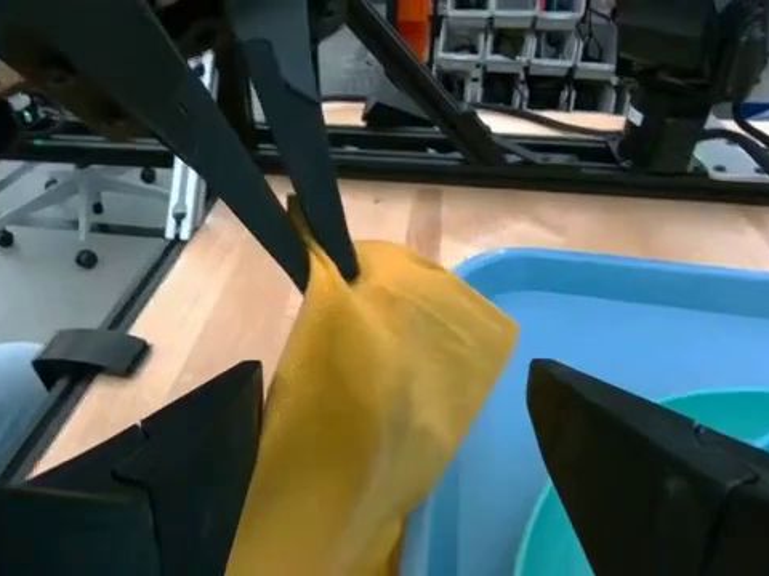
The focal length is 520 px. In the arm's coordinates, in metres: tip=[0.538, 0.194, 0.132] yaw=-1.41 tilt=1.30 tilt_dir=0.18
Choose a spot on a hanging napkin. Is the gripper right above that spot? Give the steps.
Hanging napkin: pixel (374, 399)
Where the gripper would land: (392, 412)
Offset right in the picture ≈ -0.004 m
Offset up in the picture ≈ 0.003 m
Picture right, in the arm's axes = (cos(yaw), sin(yaw)) = (cos(-1.41), sin(-1.41)) = (0.160, -0.987)
Picture up, in the arm's axes = (-sin(yaw), cos(yaw)) = (0.987, 0.160)
Move = offset right × picture right + offset up × picture up = -0.004 × (0.160, -0.987) + 0.003 × (0.987, 0.160) = (0.002, 0.004) m
New position = tip + move = (0.538, 0.194) + (0.002, 0.004) = (0.540, 0.198) m
Length of the move = √(0.002² + 0.004²) = 0.004 m
Lined up (within 0.02 m)? 0.004 < 0.02, so yes
